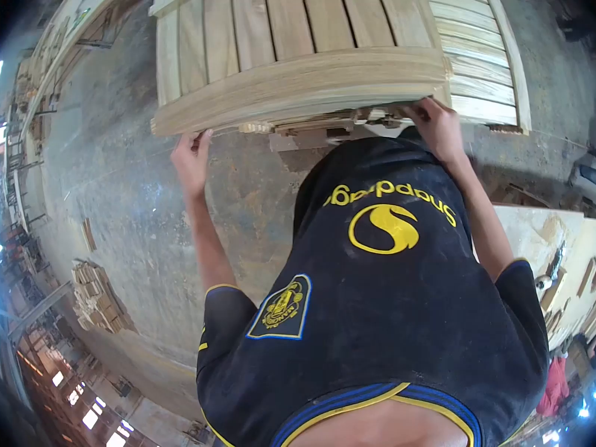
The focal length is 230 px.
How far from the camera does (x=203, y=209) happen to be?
42.0 centimetres

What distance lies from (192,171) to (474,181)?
1.660ft

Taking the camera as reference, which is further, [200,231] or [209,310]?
[200,231]

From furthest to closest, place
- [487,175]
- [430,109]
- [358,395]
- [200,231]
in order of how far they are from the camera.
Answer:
1. [487,175]
2. [200,231]
3. [430,109]
4. [358,395]

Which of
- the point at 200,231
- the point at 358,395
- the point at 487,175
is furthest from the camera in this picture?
the point at 487,175

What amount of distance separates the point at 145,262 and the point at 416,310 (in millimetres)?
2583

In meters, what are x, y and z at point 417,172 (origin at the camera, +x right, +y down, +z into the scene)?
(0.177, -0.076, 0.302)

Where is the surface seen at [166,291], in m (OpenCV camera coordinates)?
(-1.441, 0.733, 2.115)

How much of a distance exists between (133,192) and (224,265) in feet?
6.649

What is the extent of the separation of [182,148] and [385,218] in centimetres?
38.0

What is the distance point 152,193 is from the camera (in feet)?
5.781

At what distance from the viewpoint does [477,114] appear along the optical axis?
1.158ft

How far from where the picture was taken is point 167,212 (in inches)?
69.09

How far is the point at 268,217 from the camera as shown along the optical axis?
156.2 centimetres

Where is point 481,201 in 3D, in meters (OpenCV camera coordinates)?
(0.303, -0.037, 0.288)

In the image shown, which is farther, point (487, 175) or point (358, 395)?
point (487, 175)

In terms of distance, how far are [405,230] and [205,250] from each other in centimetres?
35.2

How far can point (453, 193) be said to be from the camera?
30.4cm

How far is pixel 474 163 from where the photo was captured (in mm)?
1125

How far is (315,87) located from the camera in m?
0.244

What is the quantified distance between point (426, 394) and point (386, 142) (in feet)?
1.267

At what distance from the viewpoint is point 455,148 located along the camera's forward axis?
0.294m

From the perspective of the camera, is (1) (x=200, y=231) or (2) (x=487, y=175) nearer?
(1) (x=200, y=231)
